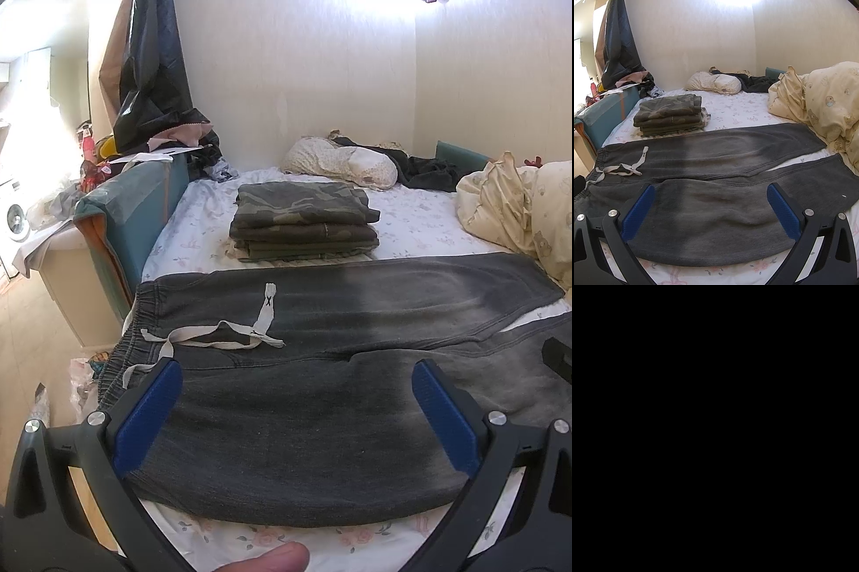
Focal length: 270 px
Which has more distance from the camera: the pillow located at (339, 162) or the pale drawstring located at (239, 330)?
the pillow
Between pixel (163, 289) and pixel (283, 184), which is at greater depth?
pixel (283, 184)
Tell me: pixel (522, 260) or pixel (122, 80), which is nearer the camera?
pixel (522, 260)
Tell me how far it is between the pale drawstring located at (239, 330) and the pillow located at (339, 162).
1049 millimeters
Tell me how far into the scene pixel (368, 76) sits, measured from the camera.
1265 millimeters
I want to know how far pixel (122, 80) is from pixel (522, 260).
1491 millimeters
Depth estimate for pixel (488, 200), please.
627 millimeters
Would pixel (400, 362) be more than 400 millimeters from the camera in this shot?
no
